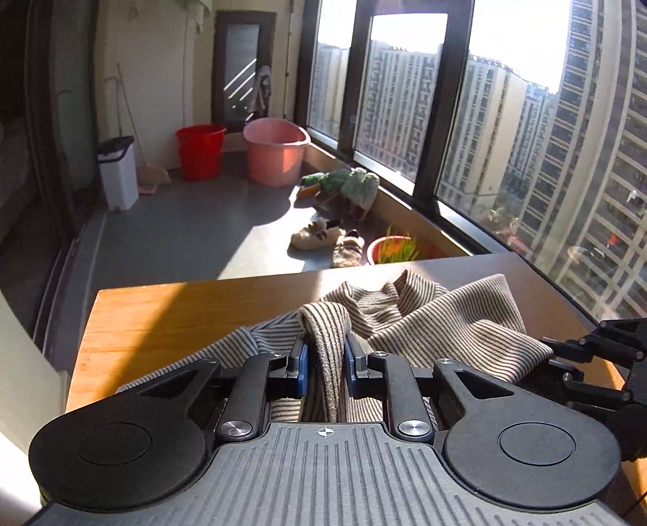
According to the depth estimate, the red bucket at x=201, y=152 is 5.4 feet from the camera.
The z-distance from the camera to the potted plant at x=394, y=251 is 3.8 feet.
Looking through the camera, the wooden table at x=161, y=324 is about 0.8 feet away.
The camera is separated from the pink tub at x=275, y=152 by 5.4 feet.
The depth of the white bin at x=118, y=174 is 4.2 feet.
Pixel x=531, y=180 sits 2.8 feet from the camera.
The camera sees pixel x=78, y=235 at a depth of 3.5 feet.
